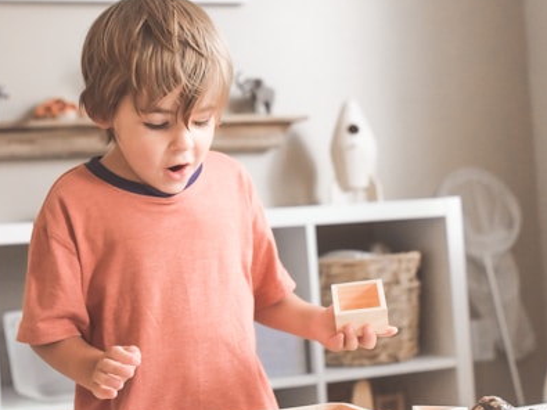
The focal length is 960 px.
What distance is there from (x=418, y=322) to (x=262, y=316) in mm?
1255

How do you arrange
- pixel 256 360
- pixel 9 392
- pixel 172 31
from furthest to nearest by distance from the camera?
1. pixel 9 392
2. pixel 256 360
3. pixel 172 31

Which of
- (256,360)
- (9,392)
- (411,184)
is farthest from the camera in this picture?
(411,184)

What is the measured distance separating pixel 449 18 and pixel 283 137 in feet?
2.06

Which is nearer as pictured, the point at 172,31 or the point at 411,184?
the point at 172,31

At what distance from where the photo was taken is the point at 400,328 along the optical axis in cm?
231

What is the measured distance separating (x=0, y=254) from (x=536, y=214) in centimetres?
151

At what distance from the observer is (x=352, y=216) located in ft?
7.46

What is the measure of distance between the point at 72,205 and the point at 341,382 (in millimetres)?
1449

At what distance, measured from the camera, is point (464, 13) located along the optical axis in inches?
109

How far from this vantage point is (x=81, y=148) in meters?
2.37

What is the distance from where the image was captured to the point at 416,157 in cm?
271

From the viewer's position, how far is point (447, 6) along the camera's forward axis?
276cm

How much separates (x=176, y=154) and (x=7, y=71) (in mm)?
1506

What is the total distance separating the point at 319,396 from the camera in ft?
7.39

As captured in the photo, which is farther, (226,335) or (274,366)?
(274,366)

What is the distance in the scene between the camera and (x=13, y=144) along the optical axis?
2320 mm

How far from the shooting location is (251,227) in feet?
3.92

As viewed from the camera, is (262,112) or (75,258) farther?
(262,112)

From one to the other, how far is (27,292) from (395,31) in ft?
6.16

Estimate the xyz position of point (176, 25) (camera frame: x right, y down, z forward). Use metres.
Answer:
(-0.10, -0.19, 0.99)

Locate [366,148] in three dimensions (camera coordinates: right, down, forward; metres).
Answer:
(0.24, -0.14, 2.45)

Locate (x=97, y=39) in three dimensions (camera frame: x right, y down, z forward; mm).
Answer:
(-186, -175, 1007)
